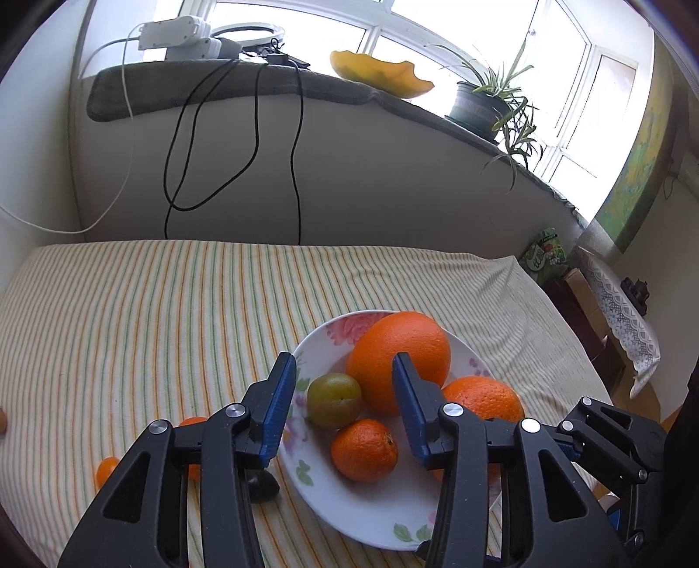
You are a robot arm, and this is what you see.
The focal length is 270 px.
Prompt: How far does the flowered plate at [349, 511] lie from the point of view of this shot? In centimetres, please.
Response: 10 centimetres.

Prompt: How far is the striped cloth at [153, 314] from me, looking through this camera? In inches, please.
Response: 7 inches.

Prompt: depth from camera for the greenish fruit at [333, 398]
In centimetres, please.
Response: 14 centimetres.

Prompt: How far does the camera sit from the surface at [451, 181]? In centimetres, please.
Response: 48 centimetres.

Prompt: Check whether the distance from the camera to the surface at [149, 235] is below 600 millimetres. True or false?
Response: True.

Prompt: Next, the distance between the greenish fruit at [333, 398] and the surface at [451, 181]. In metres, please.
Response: 0.49 metres.

